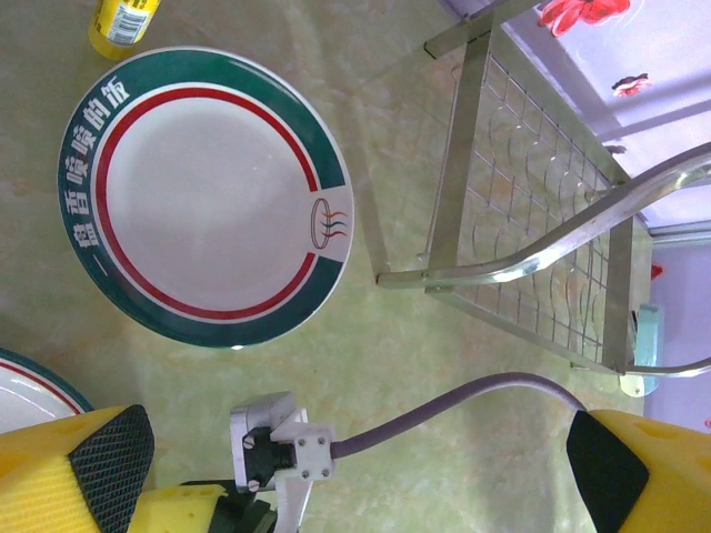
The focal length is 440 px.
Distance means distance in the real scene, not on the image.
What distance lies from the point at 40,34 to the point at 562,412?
663mm

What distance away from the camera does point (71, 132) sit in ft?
0.77

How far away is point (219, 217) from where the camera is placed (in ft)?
0.99

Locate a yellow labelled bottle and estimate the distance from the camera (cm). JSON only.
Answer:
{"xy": [121, 22], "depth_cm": 23.7}

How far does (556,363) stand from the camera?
23.14 inches

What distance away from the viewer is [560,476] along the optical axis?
0.57 m

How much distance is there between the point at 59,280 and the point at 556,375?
0.57 m

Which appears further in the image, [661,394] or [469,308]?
[661,394]

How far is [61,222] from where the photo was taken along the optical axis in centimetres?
24.8

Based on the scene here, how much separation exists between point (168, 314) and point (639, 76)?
2.089ft

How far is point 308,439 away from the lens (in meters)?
0.19

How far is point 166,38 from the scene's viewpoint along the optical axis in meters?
0.29

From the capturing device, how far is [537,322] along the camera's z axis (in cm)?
51.2

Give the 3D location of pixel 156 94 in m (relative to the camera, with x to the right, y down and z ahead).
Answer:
(-0.126, -0.108, 0.274)

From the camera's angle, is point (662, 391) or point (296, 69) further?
point (662, 391)

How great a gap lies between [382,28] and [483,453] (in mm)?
456

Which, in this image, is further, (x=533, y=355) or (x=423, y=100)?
(x=533, y=355)

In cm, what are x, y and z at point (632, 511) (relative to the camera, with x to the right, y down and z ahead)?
(4.7, 4.2, 7.4)
